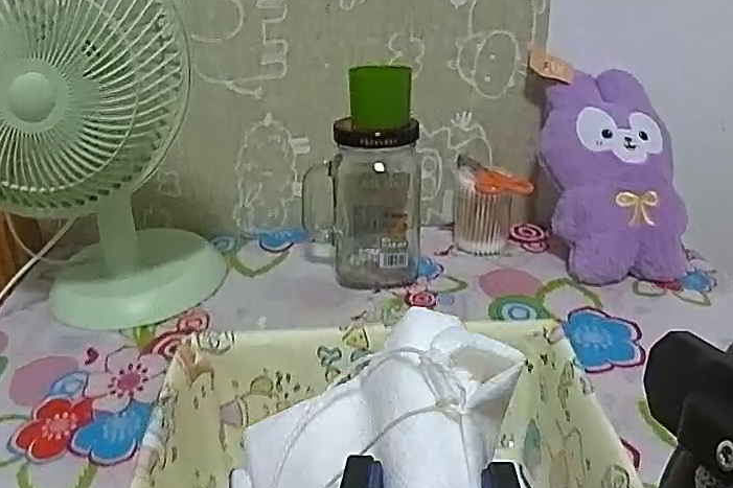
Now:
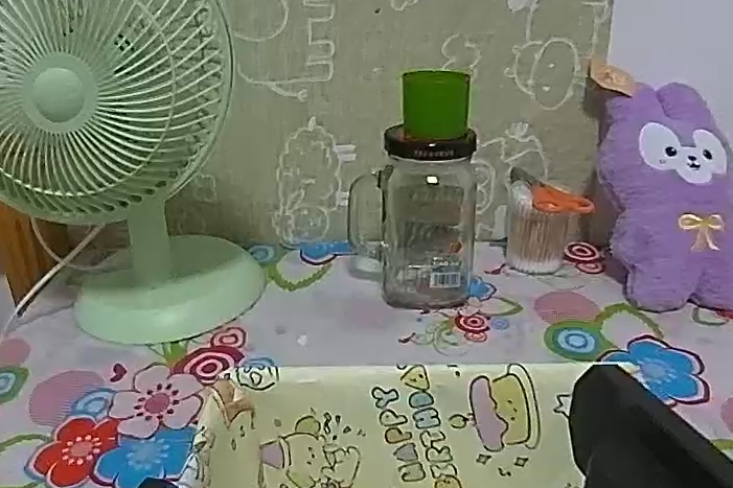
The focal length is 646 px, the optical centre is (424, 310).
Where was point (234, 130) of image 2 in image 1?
[195, 127]
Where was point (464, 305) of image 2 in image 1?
[413, 284]
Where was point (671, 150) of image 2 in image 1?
[607, 133]
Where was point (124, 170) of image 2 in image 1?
[93, 166]
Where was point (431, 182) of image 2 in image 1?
[378, 169]
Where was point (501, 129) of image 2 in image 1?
[446, 118]
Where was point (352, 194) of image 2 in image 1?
[305, 184]
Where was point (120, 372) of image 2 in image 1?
[93, 355]
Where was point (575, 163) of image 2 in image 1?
[518, 148]
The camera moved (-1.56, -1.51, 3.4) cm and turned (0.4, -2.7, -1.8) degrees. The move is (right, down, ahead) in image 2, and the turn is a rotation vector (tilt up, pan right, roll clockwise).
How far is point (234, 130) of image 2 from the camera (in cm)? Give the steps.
In image 1: (195, 127)
Lens distortion: too large to triangulate
Depth by eye ≈ 58.5 cm
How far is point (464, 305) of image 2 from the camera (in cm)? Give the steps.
In image 1: (413, 284)
Lens distortion: small
Corrected for the turn = (413, 284) rotated by (-0.4, 2.7, 1.8) degrees = (444, 289)
Shift in x = 444 − 464 = -20 px
Pixels from centre = 444 − 424 = 20 px
Depth = (focal length × move right − pixels from centre × move ahead) / shift = (646 × (-1.56) − 20 × 3.4) / (-20) = (-1007.76 − 68) / (-20) = -1075.76 / (-20) = 53.8 cm
